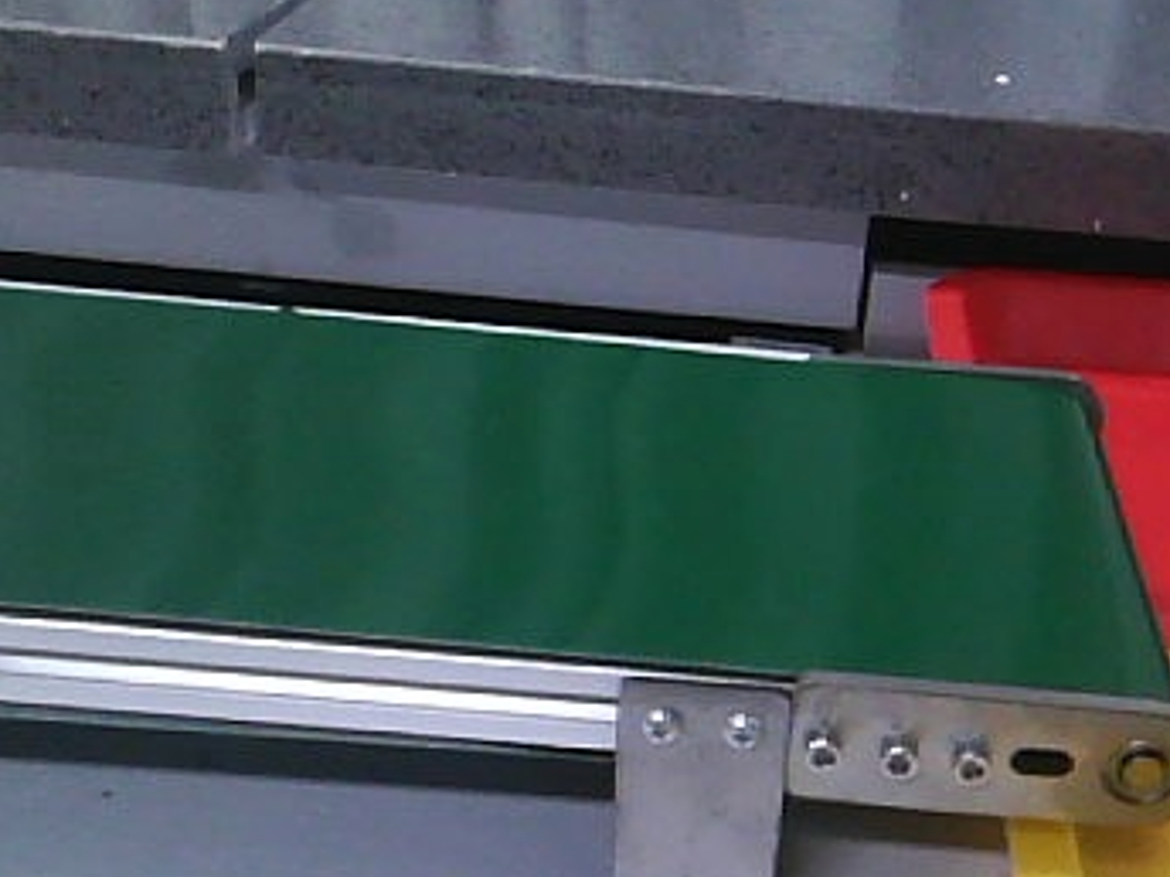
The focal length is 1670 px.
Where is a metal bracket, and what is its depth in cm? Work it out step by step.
Pixel: (698, 742)
Opposite edges: (618, 812), (782, 815)
Size in the image = √((782 - 618)² + (815 - 812)²) = 164 px
Real size ≈ 3.2 cm
Distance from the camera = focal length · real size / size in the image = 1670 · 3.2 / 164 = 32.6 cm
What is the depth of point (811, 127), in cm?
57.7
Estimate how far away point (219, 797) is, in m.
0.385
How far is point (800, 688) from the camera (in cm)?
31.8
